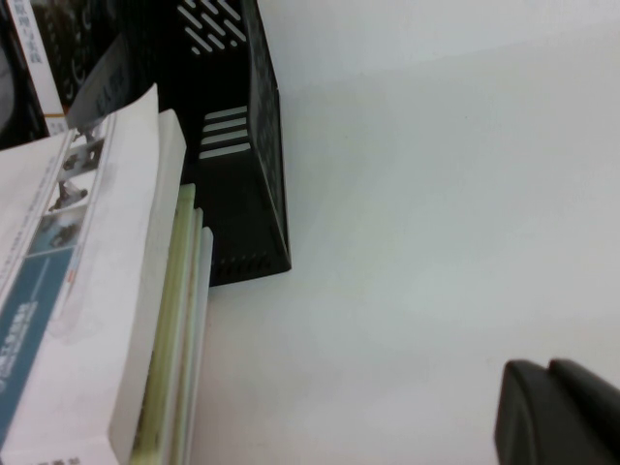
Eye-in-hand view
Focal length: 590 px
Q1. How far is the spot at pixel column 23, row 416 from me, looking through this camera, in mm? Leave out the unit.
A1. 181

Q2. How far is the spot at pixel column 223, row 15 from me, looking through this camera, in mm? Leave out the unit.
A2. 514

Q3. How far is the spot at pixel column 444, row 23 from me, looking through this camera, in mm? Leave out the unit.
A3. 560

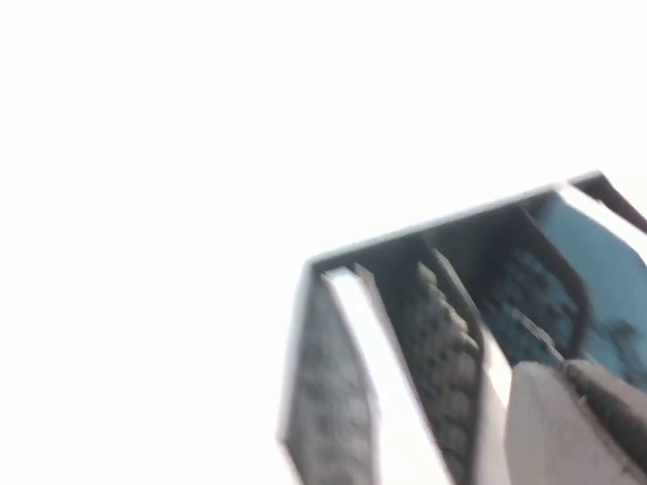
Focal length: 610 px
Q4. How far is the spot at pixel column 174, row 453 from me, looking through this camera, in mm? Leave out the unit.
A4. 561

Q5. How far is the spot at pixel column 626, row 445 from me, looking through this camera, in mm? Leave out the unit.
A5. 84

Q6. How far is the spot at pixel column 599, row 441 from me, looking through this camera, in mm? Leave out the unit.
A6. 80

